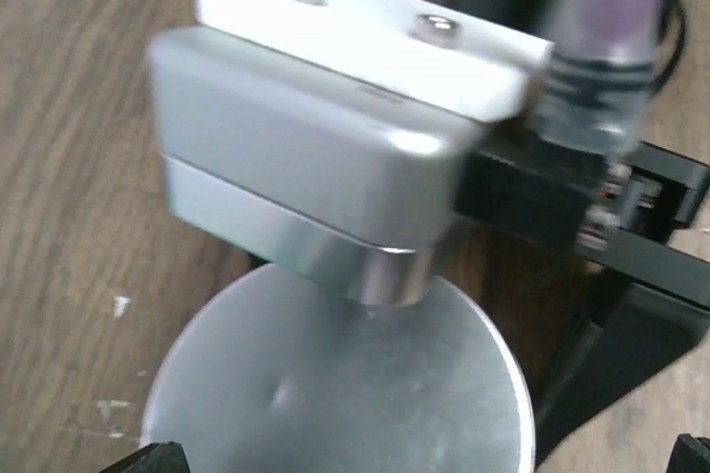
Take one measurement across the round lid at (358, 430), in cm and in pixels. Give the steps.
Actual span ≈ 8.4 cm
Endpoints: (143, 430), (533, 430)
Apparent span = 533 - 143 = 390 px
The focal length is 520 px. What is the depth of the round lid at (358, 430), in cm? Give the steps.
Depth = focal length · actual span / apparent span = 520 · 8.4 / 390 = 11.2 cm
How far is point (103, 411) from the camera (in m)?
0.180
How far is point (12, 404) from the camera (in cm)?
18.3
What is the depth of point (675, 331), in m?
0.111
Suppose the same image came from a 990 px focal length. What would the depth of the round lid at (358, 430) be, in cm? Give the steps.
Depth = focal length · actual span / apparent span = 990 · 8.4 / 390 = 21.3 cm
